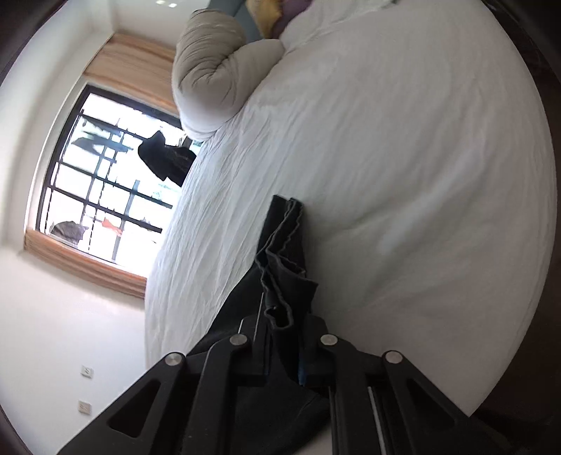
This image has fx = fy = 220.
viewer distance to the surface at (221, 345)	7 cm
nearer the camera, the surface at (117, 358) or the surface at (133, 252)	the surface at (117, 358)
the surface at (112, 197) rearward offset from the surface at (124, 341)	69 cm
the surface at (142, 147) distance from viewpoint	140 cm
